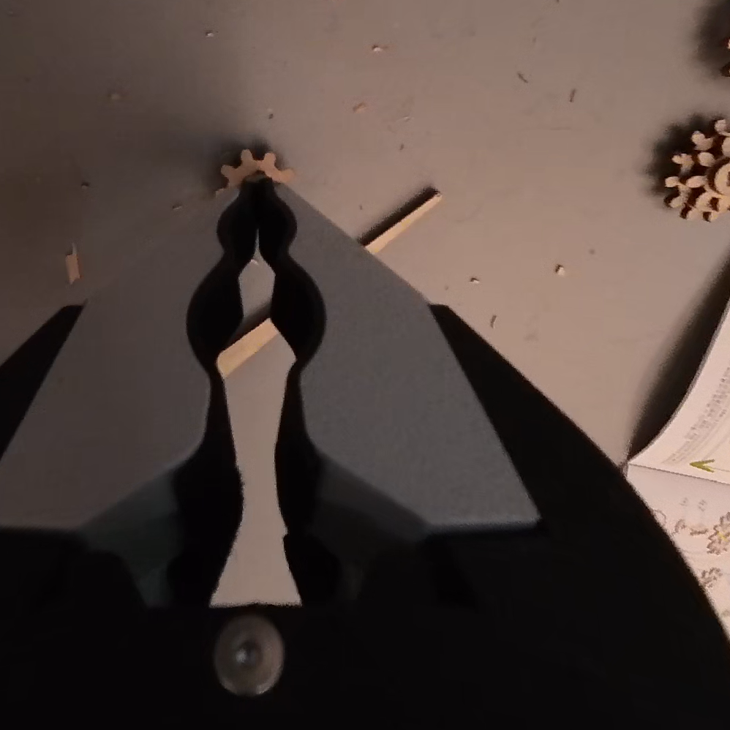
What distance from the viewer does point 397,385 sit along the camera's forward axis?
0.086 metres

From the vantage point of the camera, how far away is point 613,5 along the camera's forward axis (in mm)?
154

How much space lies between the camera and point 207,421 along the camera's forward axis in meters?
0.076

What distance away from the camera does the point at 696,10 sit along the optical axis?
159mm

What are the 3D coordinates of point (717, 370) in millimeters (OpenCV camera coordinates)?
(107, -3, 213)

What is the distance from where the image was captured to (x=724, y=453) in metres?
0.234

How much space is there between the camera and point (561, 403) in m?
0.218

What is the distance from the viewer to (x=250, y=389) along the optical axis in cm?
19.1

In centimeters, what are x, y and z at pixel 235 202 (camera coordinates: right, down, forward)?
(-2.8, -3.5, 11.6)

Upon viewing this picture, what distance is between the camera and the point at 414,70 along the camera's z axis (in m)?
0.150

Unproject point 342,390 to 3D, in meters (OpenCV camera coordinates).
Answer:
(-0.004, 0.002, 0.084)

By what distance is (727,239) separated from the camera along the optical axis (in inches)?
7.82
